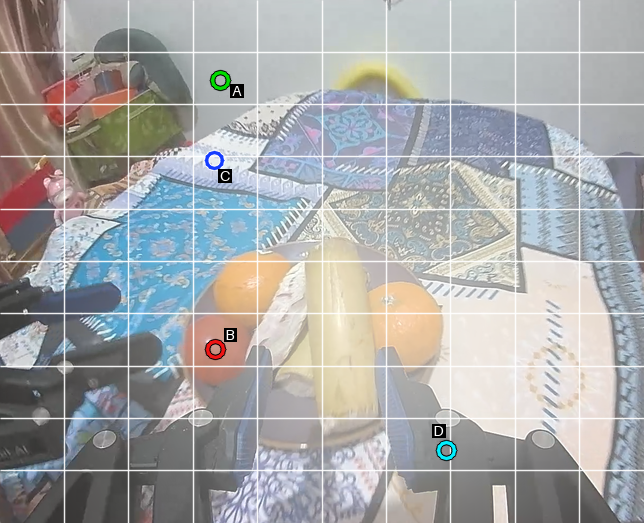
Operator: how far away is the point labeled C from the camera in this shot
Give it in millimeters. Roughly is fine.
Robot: 472mm
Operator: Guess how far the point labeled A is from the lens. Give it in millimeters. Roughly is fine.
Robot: 1294mm
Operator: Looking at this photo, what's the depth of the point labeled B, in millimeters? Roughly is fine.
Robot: 200mm
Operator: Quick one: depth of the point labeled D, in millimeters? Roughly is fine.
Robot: 67mm
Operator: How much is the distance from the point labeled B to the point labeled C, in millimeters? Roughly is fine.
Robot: 359mm
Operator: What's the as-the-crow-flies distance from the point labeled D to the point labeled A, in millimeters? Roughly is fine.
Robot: 1593mm
